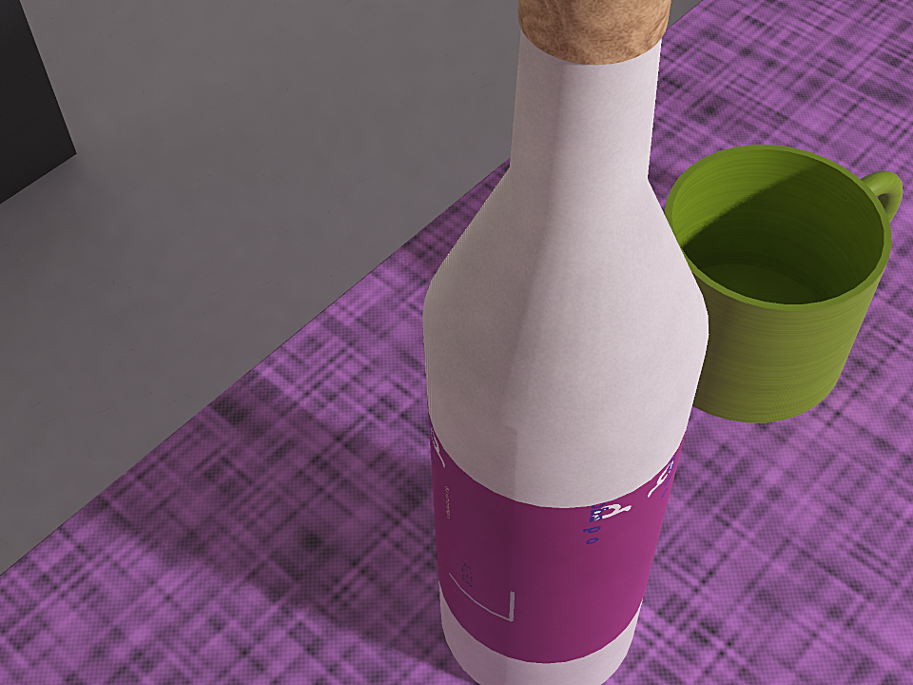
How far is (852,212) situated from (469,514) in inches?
9.78

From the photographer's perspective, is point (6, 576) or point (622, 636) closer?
point (622, 636)

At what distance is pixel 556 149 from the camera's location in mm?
251

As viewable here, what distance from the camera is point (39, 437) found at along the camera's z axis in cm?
153.8

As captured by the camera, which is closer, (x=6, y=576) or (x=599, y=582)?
(x=599, y=582)

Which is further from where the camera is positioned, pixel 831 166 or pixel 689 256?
pixel 689 256

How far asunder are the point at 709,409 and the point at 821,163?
114 millimetres

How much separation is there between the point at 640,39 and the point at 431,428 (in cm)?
14.9

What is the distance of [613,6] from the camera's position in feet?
0.722

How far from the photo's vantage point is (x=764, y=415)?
513 mm

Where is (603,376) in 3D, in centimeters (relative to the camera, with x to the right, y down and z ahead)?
(3.5, 0.8, 28.8)

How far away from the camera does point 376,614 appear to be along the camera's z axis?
467mm

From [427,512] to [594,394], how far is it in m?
0.217

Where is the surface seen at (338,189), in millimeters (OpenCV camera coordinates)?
(-178, -229, 1793)

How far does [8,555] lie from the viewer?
56.63 inches

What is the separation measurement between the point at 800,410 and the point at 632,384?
24.9 centimetres

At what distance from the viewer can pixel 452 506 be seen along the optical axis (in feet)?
1.172

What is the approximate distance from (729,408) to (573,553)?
188 mm

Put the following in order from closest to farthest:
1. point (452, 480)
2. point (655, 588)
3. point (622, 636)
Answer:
point (452, 480) → point (622, 636) → point (655, 588)

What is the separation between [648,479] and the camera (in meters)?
0.328

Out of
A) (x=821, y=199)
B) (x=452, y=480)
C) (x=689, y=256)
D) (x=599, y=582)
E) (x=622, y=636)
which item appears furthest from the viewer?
(x=689, y=256)

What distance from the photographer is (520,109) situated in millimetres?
253

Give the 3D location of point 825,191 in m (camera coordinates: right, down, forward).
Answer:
(0.158, -0.064, 0.511)
